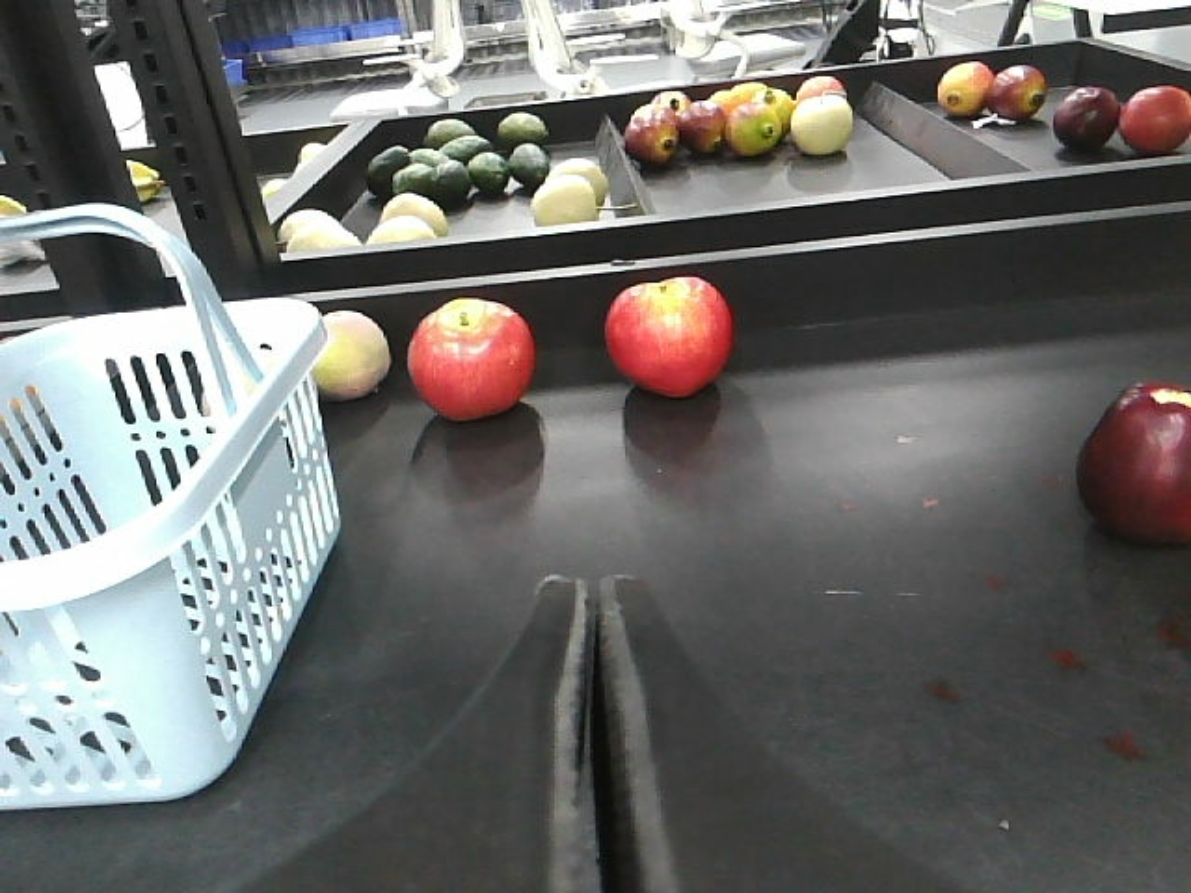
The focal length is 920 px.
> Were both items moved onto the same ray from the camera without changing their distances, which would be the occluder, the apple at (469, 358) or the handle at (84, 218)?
the handle
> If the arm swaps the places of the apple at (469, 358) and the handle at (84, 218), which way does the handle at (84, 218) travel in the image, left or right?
right
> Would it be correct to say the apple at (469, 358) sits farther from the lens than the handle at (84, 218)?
yes
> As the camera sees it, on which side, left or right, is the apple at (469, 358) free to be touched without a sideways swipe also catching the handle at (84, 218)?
right
